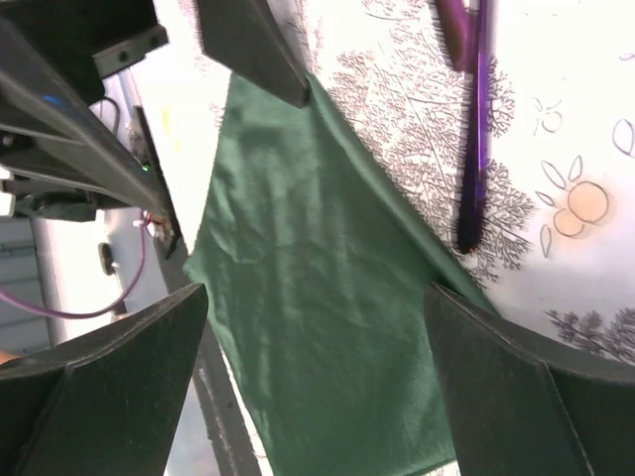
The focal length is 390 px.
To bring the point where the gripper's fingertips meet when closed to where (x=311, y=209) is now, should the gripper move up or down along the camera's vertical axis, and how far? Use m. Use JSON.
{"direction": "up", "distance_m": 0.037}

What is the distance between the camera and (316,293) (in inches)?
8.51

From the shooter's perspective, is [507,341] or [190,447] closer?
[507,341]

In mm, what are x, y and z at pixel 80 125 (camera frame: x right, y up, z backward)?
(-80, 40, -130)

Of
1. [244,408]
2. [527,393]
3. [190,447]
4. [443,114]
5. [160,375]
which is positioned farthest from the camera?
[190,447]

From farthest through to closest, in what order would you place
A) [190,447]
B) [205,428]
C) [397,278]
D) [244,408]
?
1. [190,447]
2. [205,428]
3. [244,408]
4. [397,278]

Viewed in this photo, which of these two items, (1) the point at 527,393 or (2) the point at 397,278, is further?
(2) the point at 397,278

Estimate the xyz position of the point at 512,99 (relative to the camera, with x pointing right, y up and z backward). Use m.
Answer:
(0.059, 0.043, -0.117)

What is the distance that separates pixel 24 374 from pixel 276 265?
0.19 metres

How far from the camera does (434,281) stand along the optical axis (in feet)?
0.49

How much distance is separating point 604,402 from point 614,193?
0.219 feet

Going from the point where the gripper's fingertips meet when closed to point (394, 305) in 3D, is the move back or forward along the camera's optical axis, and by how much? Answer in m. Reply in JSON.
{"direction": "forward", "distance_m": 0.019}

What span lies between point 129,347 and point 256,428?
25.0cm

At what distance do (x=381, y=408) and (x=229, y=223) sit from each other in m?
0.18

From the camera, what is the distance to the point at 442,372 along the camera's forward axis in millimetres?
129

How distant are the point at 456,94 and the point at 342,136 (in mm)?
60

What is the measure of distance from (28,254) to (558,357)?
102.63 inches

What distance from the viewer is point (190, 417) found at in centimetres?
50.1

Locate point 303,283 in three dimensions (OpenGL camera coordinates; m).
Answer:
(-0.009, -0.023, -0.225)

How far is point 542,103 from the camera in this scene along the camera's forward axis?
11.1 centimetres

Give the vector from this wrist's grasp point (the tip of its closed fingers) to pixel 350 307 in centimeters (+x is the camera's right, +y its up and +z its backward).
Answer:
(1.8, -1.3, -4.4)

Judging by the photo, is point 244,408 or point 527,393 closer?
point 527,393

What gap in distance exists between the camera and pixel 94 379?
0.248 ft

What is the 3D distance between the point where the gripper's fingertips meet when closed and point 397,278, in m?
0.04

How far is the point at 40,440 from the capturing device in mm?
62

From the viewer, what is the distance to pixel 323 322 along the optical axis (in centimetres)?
21.3

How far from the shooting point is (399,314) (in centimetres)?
16.6
